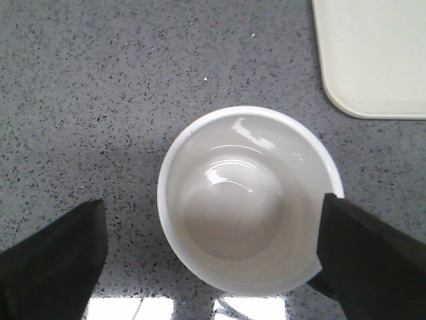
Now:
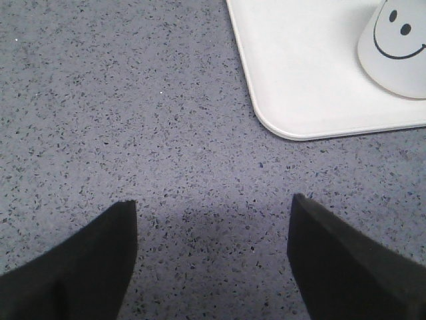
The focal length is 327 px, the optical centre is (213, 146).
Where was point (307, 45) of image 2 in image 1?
[382, 21]
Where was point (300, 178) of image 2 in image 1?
[355, 152]
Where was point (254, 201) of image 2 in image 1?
hidden
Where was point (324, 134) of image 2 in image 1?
[386, 115]
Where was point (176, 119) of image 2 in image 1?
[248, 83]
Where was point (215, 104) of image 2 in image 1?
[286, 72]
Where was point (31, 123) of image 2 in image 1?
[121, 71]
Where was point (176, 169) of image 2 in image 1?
hidden
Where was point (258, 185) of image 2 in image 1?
hidden
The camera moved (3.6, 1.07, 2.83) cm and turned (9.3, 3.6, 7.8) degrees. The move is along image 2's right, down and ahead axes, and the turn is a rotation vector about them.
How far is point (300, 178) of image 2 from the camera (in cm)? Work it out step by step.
In image 1: (355, 152)
Lens distortion: small
Corrected for the turn = (355, 152) rotated by (-9.3, -3.6, -7.8) degrees = (336, 187)
Parallax in x = 336 - 300 = 36 px
Pixels from centre = 336 - 213 = 123 px
Depth = (focal length * move right - pixels from centre * move ahead) / parallax = (327 * 3.6 - 123 * 2.83) / 36 = (1177.2 - 348.09) / 36 = 829.11 / 36 = 23.0 cm
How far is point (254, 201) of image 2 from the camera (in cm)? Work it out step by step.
In image 1: hidden, so can't triangulate
Depth ~ 22.9 cm
